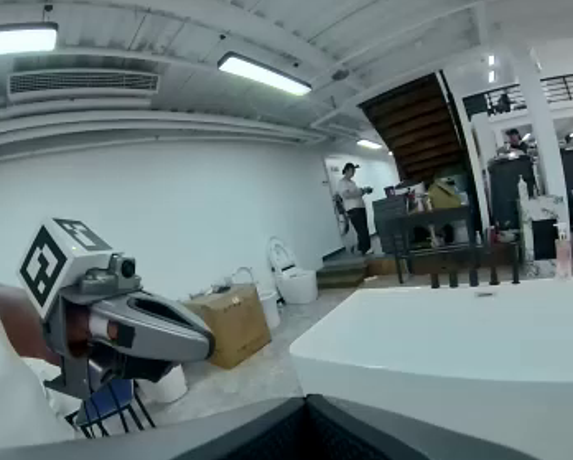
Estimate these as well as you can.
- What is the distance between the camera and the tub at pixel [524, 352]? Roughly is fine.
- around 0.6 m
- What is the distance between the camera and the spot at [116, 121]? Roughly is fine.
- around 2.2 m
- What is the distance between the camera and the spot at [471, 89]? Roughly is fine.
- around 6.4 m
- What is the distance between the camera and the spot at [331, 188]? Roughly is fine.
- around 5.4 m
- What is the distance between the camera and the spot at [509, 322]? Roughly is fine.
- around 0.7 m
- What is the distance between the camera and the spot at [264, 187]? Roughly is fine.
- around 4.0 m
